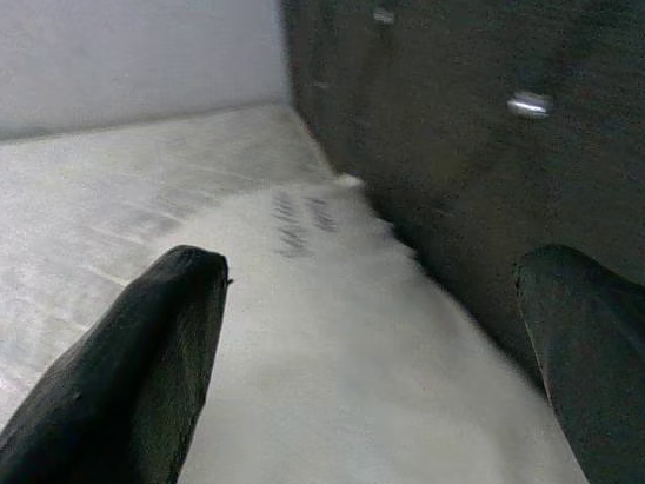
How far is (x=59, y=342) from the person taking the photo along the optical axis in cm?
67.3

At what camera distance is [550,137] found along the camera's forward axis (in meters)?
0.320

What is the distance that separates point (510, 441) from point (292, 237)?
29.3 centimetres

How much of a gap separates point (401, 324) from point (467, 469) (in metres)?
0.132

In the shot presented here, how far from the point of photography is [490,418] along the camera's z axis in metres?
0.340

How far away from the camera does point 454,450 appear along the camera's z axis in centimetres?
32.4

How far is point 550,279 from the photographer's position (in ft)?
0.296

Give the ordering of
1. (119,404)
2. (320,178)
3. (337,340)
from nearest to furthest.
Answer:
(119,404), (337,340), (320,178)

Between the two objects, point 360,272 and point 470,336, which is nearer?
point 470,336

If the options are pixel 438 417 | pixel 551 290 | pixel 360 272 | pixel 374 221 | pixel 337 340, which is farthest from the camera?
pixel 374 221

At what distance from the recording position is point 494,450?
322 millimetres

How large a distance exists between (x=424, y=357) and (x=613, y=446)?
1.062 ft

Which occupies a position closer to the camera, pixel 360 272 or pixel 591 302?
pixel 591 302

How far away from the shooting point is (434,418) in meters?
0.341

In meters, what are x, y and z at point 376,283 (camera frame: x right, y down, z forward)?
(0.052, 0.040, 0.463)

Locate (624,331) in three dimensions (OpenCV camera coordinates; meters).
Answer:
(0.043, 0.013, 0.068)

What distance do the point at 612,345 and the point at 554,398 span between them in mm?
24

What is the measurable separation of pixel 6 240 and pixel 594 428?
3.373ft

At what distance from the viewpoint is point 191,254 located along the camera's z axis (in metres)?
0.092

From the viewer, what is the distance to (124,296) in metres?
0.076

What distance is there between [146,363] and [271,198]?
565 millimetres

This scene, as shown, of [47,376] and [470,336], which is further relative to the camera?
[470,336]

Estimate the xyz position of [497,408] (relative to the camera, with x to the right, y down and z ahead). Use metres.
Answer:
(0.127, 0.121, 0.347)
